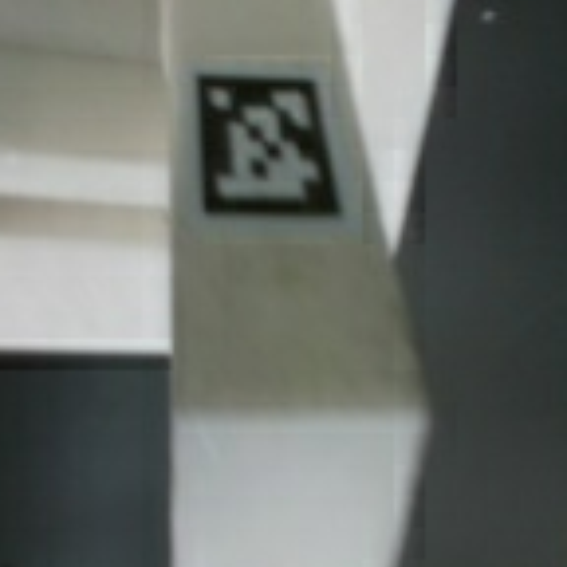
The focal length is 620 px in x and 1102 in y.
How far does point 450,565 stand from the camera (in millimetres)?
279

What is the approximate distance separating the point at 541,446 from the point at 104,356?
173 mm

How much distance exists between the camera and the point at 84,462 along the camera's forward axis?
0.704ft

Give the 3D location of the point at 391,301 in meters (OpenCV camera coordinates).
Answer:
(0.015, 0.001, 0.086)

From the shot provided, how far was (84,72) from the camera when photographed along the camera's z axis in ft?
0.514

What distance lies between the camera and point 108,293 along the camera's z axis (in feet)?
0.500

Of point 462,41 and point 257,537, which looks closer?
point 257,537

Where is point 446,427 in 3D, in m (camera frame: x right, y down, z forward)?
(0.062, 0.031, 0.242)

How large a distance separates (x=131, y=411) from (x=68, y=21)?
0.084 metres

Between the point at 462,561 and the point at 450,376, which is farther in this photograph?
the point at 462,561

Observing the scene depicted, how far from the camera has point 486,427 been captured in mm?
246

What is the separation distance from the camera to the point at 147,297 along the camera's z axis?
15.5 cm

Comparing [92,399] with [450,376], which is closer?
[92,399]

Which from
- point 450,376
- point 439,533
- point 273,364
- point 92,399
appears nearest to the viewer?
point 273,364

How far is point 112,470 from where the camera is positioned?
0.219 metres

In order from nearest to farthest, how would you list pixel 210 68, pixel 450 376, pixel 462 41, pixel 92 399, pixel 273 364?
pixel 273 364
pixel 210 68
pixel 462 41
pixel 92 399
pixel 450 376

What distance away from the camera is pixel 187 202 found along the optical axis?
8.8 cm

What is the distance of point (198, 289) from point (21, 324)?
0.287 ft

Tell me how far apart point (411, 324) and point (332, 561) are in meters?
0.134

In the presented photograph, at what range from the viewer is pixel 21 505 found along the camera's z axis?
217 mm

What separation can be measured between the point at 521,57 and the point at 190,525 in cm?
14.1

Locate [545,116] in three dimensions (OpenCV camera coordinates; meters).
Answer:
(0.078, -0.028, 0.193)

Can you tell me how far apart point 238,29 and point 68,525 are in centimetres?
15.8
